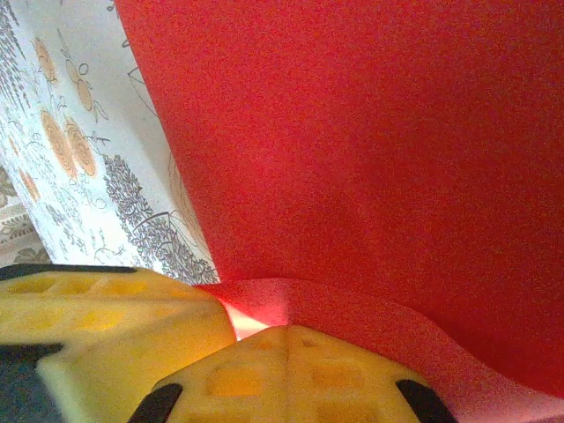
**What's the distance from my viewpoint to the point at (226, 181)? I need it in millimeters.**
86

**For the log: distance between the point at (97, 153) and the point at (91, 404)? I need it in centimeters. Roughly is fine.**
12

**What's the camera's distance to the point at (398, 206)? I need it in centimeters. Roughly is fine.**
5

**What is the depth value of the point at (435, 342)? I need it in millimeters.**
60

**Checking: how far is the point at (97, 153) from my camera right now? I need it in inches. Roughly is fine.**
6

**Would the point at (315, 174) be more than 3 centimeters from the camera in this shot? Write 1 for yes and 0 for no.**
1

